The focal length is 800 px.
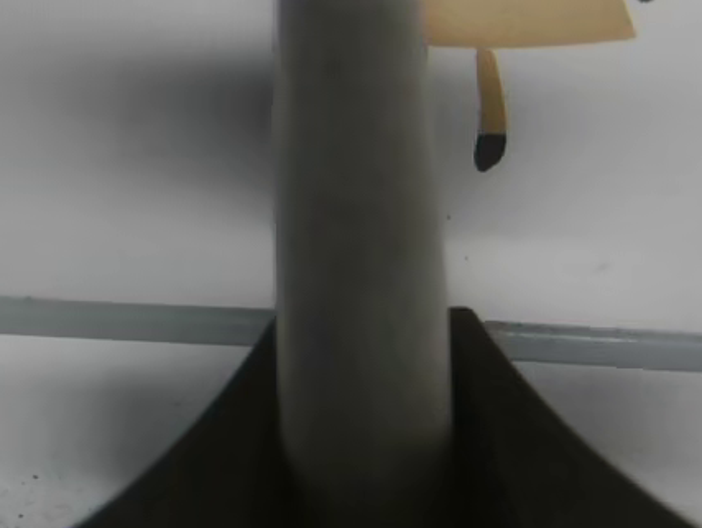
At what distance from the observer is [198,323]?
0.164 m

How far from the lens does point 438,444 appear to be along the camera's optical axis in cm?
9.4

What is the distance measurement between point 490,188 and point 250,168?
4.5 centimetres

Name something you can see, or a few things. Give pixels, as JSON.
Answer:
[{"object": "knife handle", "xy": [351, 137]}]

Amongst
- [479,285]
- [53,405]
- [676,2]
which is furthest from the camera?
[53,405]

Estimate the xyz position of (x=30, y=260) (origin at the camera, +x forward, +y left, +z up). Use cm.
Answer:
(16.3, 6.3, 0.1)

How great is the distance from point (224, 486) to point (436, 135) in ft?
0.273

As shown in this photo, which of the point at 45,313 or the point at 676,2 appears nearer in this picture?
the point at 676,2

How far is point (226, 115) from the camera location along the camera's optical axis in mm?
147

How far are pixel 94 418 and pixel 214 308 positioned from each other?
43 mm

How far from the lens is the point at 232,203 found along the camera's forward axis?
15.3cm

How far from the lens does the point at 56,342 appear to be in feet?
0.579

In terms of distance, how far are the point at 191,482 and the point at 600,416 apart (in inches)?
4.28

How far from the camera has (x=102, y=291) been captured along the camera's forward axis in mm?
164

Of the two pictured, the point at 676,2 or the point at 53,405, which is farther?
the point at 53,405

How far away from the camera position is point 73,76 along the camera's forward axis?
14.8 centimetres

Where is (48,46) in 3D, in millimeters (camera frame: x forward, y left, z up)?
(147, 55, 39)

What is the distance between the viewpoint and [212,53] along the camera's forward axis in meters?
0.143
